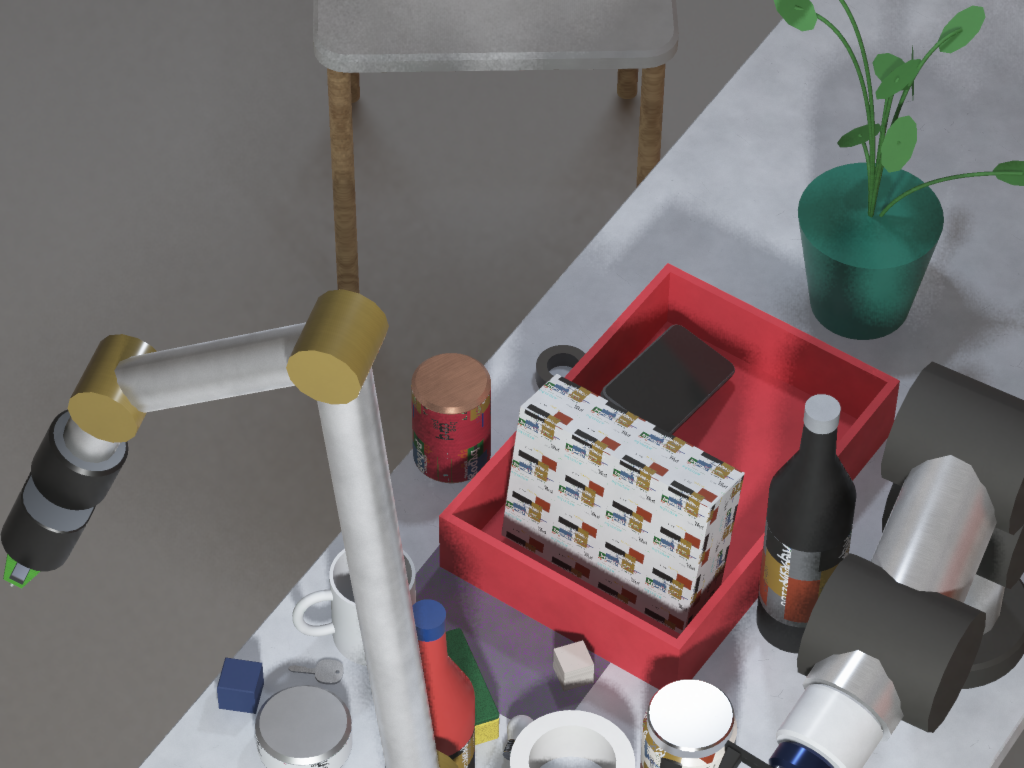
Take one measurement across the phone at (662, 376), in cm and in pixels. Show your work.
Physical size ≈ 7.7 cm
Endpoints: (640, 354), (696, 410)
Size in the image = √((696 - 640)² + (410 - 354)²) = 79 px
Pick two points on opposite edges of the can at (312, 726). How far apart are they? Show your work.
Physical size ≈ 8.4 cm
Endpoints: (255, 726), (351, 726)
Size in the image = 351 - 255 = 96 px
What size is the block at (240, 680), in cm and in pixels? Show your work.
Physical size ≈ 4.4 cm
Endpoints: (236, 710), (244, 660)
Size in the image = √((244 - 236)² + (710 - 660)²) = 51 px
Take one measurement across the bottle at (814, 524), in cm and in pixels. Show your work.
Physical size ≈ 7.4 cm
Endpoints: (766, 519), (851, 528)
Size in the image = √((851 - 766)² + (528 - 519)²) = 85 px
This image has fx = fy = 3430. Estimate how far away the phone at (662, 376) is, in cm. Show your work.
Depth = focal length × physical size / size in the image = 3430 × 7.7 / 79 = 334.3 cm
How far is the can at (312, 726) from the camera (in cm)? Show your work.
Depth = focal length × physical size / size in the image = 3430 × 8.4 / 96 = 300.1 cm
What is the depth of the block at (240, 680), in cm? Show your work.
Depth = focal length × physical size / size in the image = 3430 × 4.4 / 51 = 295.9 cm
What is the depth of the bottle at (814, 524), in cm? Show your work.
Depth = focal length × physical size / size in the image = 3430 × 7.4 / 85 = 298.6 cm
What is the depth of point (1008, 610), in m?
3.10
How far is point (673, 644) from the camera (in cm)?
301.9
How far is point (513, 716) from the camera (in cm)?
305.9
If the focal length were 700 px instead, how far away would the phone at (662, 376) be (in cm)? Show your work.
Depth = focal length × physical size / size in the image = 700 × 7.7 / 79 = 68.2 cm
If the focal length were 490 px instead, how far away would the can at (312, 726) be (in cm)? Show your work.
Depth = focal length × physical size / size in the image = 490 × 8.4 / 96 = 42.9 cm
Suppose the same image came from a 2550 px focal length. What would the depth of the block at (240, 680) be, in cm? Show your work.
Depth = focal length × physical size / size in the image = 2550 × 4.4 / 51 = 220.0 cm
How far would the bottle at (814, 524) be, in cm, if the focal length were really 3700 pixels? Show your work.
Depth = focal length × physical size / size in the image = 3700 × 7.4 / 85 = 322.1 cm
